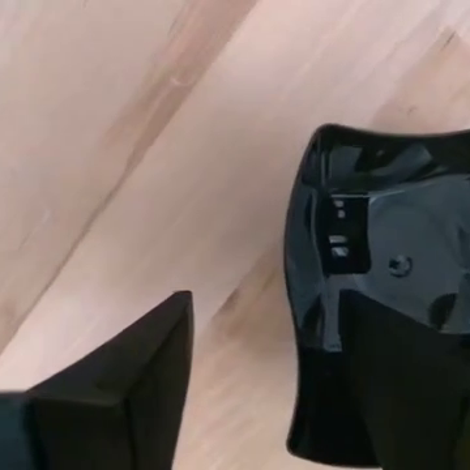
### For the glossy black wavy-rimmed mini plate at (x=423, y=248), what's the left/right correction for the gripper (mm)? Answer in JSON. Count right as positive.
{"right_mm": 35}

